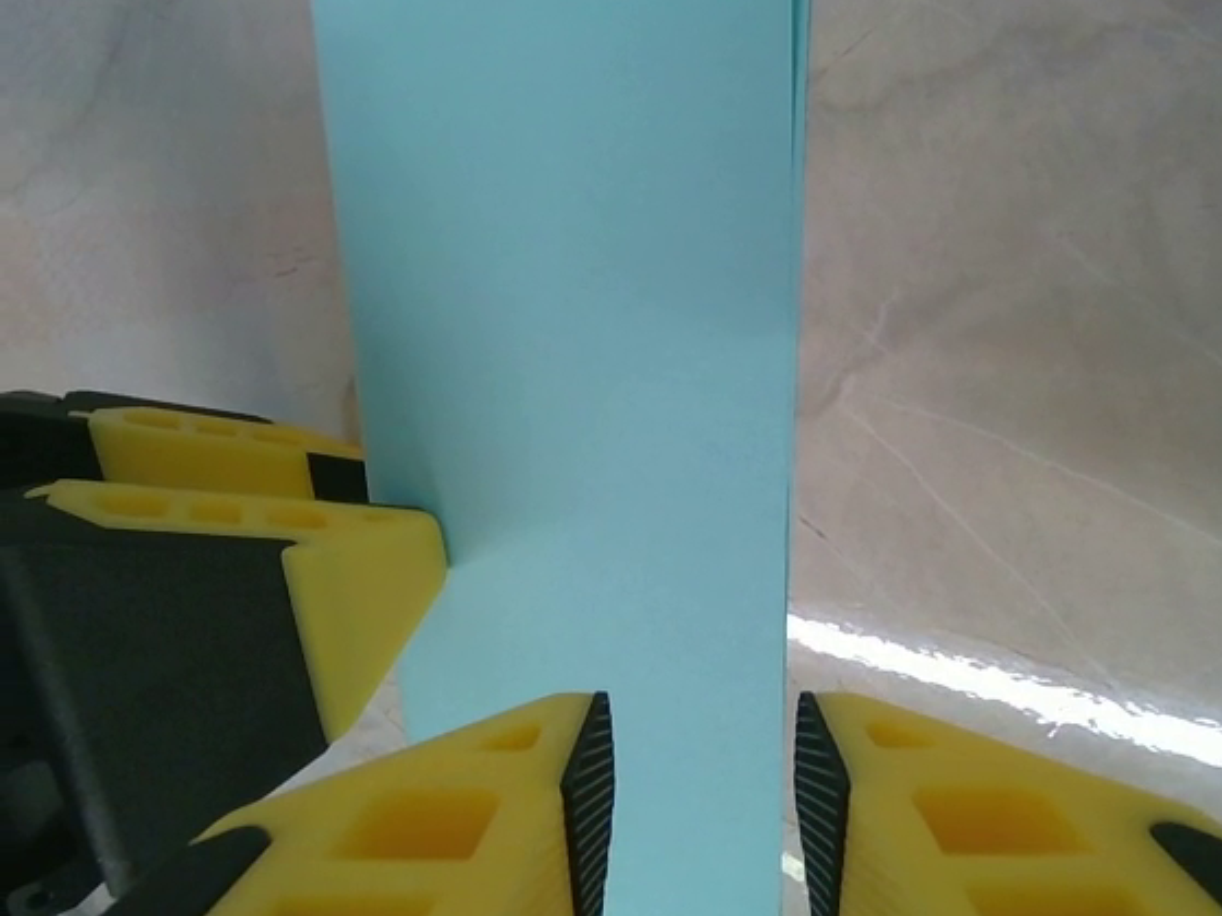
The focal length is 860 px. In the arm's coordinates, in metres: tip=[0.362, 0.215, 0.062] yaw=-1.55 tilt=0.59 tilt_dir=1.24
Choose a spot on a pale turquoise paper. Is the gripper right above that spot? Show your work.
Pale turquoise paper: at (565, 141)
Where the gripper would land: (873, 563)
Gap right in the image ≈ -0.055 m
Gap up in the image ≈ 0.065 m
Image right, in the arm's axes = (cos(yaw), sin(yaw)) = (cos(-1.55), sin(-1.55)) = (0.021, -1.000)
Image up, in the arm's axes = (-sin(yaw), cos(yaw)) = (1.000, 0.021)
Move = gap right × image right + gap up × image up = -0.055 × (0.021, -1.000) + 0.065 × (1.000, 0.021) = (0.064, 0.056) m
Goal = tip + move = (0.362, 0.215) + (0.064, 0.056) = (0.426, 0.271) m
Length of the move = √(0.064² + 0.056²) = 0.085 m
Lined up (within 0.02 m)? 0.085 ≥ 0.02, so no
